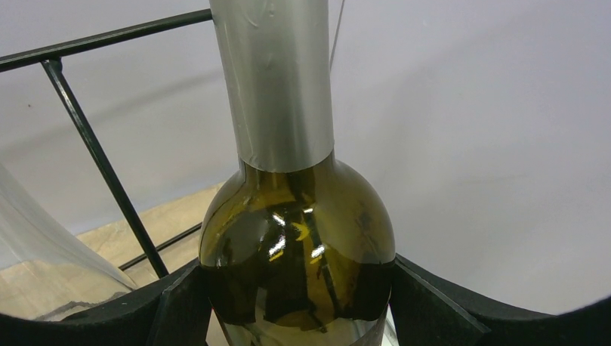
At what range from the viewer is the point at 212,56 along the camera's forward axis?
0.25m

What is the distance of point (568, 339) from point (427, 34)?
193 millimetres

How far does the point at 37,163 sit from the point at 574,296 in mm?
357

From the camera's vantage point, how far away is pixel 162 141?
28.4cm

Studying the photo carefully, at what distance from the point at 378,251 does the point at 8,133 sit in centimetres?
25.3

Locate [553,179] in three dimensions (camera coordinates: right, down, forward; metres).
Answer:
(0.123, 0.003, 0.161)

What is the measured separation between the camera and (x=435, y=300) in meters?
0.09

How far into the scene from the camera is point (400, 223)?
287mm

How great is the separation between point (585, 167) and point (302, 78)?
142 mm

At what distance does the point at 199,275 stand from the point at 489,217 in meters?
0.18

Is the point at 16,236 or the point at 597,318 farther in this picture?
the point at 16,236

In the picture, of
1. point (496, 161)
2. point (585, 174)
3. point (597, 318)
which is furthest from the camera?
point (496, 161)

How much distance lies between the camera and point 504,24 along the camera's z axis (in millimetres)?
158

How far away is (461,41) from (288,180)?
0.15m

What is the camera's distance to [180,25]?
0.15 metres

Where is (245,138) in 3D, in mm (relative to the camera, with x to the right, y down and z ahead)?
(-18, -10, 95)

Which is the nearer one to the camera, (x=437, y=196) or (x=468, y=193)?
(x=468, y=193)

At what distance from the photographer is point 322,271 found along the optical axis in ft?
0.33

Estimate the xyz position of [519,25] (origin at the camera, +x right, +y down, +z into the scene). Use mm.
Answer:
(100, -69, 152)

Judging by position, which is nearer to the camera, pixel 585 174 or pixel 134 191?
pixel 585 174

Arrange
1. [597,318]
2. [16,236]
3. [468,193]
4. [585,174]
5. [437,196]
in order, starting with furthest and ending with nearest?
1. [16,236]
2. [437,196]
3. [468,193]
4. [585,174]
5. [597,318]

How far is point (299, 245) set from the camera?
98 mm

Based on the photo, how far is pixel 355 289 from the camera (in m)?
0.11
